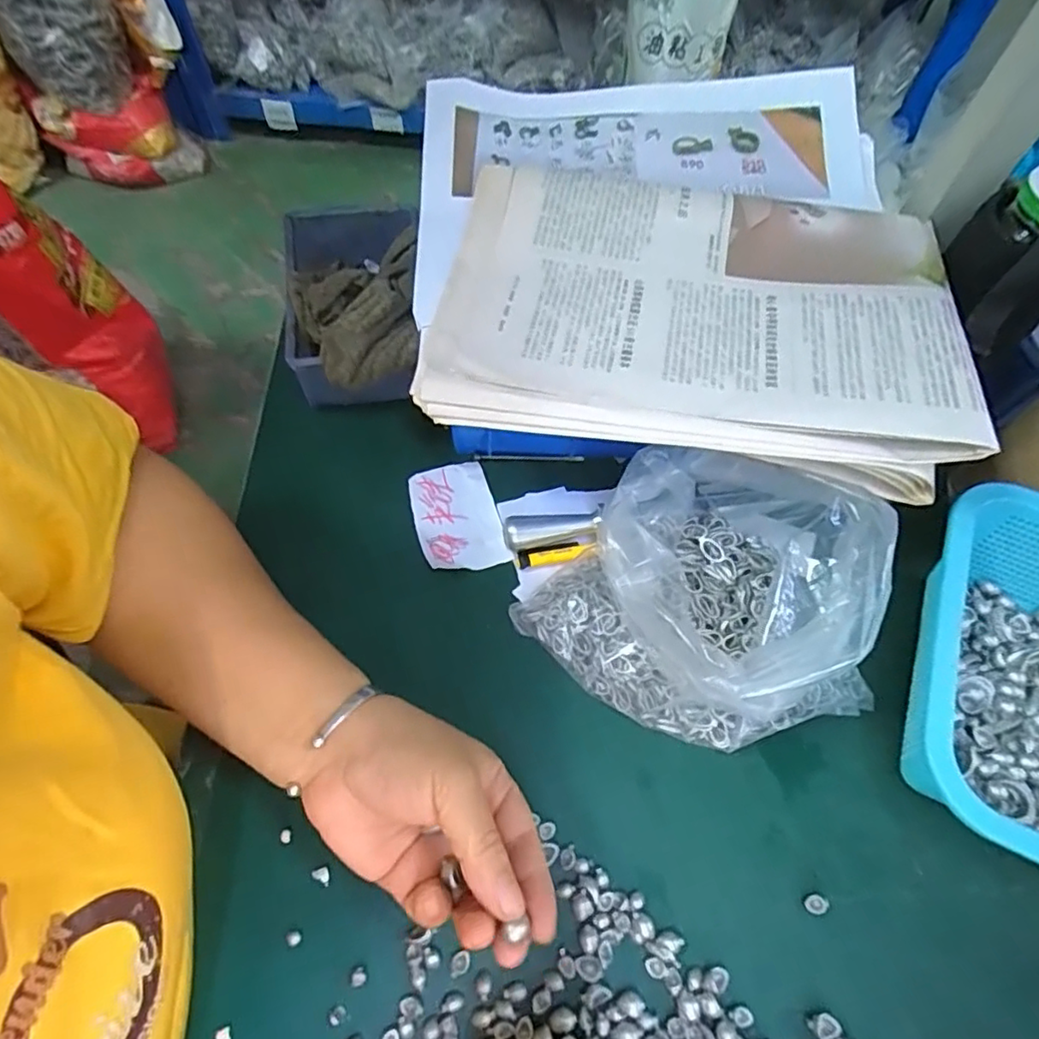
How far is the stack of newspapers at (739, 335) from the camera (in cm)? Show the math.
Endpoints: (422, 331), (993, 430)
True span ≈ 32.2 cm
Apparent span = √((993 - 422)² + (430 - 331)²) = 580 px
Focal length ≈ 610 px
Distance from the camera = focal length · true span / apparent span = 610 · 32.2 / 580 = 33.9 cm
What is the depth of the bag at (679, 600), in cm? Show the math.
Endpoints: (509, 609), (887, 609)
True span ≈ 20.6 cm
Apparent span = 887 - 509 = 378 px
Distance from the camera = focal length · true span / apparent span = 610 · 20.6 / 378 = 33.2 cm
